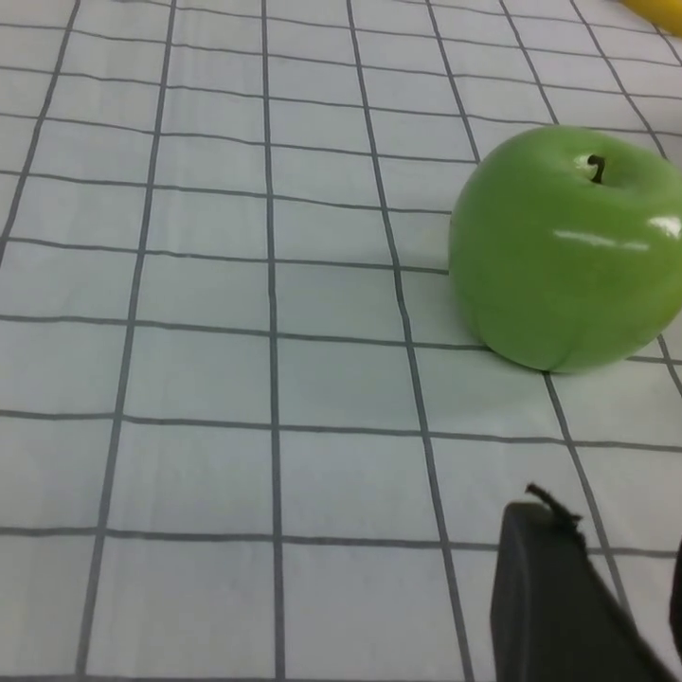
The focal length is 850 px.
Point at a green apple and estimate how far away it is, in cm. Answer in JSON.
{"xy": [577, 219], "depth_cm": 25.0}
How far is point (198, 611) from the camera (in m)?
0.218
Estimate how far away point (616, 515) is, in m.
0.258
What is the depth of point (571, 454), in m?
0.272
